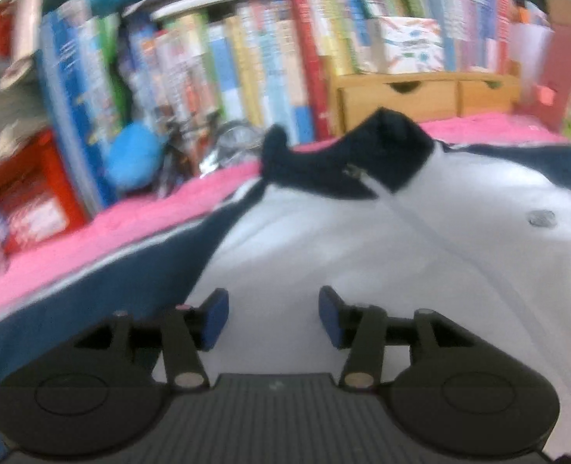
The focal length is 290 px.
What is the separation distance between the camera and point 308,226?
0.672 feet

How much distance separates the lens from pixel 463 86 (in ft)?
1.270

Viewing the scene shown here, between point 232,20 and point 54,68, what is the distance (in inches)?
9.41

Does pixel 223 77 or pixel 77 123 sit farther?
pixel 223 77

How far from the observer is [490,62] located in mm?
418

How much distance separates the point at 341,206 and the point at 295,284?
0.278ft

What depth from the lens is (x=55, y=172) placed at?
0.873 feet

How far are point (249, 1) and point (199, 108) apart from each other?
0.166 m

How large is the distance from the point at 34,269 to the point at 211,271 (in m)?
0.255

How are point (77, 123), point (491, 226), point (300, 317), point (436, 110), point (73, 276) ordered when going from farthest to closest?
point (436, 110) > point (77, 123) > point (73, 276) > point (491, 226) > point (300, 317)

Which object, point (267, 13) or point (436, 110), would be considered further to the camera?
point (436, 110)

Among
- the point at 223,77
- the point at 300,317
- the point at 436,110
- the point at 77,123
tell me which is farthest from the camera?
the point at 436,110

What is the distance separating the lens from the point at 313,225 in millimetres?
205

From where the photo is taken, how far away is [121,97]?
280 mm

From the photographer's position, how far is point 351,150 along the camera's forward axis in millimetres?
307

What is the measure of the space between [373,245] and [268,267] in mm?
68

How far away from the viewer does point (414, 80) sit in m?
0.368

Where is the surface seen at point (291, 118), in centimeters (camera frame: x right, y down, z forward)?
(0.9, -16.2, 39.1)

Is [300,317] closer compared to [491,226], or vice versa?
[300,317]

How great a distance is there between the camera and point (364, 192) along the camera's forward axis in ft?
0.784

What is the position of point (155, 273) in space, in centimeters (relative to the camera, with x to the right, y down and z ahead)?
(-9.2, 3.0, 18.8)

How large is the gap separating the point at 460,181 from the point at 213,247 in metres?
0.216

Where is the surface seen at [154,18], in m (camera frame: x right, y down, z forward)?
(-0.159, -0.262, 0.254)
